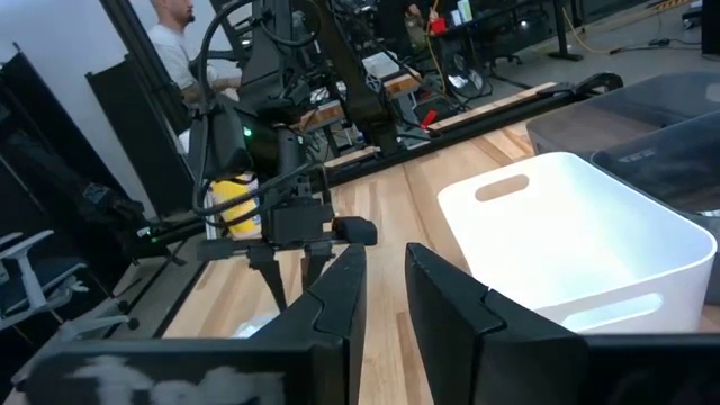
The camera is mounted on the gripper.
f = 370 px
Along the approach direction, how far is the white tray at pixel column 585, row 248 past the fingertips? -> 8.4 inches
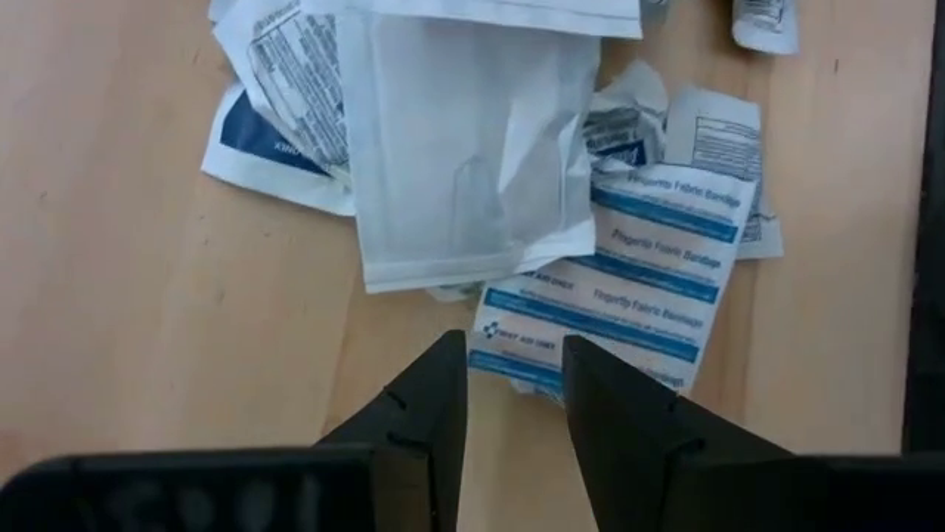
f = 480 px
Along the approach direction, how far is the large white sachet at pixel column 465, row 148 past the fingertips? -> 0.6 inches
